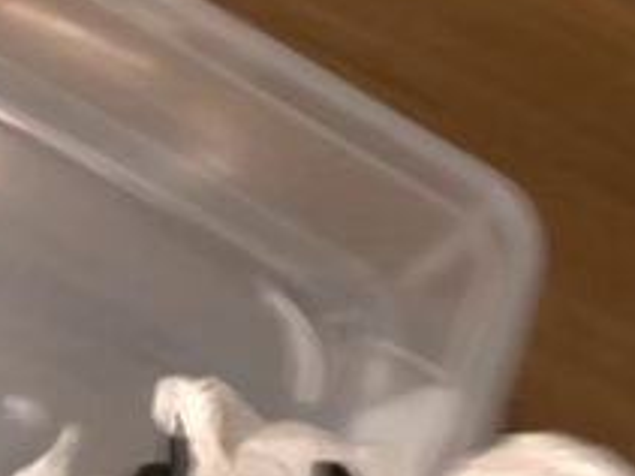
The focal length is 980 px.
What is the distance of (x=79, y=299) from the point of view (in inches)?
12.45

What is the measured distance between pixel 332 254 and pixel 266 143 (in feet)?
0.203

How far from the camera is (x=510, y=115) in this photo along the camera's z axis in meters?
0.392

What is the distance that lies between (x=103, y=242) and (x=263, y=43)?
0.353 ft

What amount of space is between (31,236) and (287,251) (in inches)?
3.38

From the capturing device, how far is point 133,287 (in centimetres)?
32.3

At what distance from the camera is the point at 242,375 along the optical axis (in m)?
0.321

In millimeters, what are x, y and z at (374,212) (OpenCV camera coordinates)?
(16, -8, 285)

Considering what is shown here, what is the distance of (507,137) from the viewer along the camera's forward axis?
38.8cm

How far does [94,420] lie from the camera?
0.304 meters

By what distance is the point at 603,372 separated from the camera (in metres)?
0.362

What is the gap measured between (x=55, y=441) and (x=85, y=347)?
30mm

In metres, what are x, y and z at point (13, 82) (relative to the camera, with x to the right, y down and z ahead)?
(-0.105, -0.054, 0.328)

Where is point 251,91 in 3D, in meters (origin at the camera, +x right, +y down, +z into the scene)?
(-0.018, -0.040, 0.263)

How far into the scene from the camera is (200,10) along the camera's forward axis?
9.86 inches

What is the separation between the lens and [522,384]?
13.84 inches

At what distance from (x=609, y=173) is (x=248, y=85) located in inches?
7.43

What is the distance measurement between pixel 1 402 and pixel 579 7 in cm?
28.5

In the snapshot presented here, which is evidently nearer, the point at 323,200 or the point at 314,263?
the point at 323,200
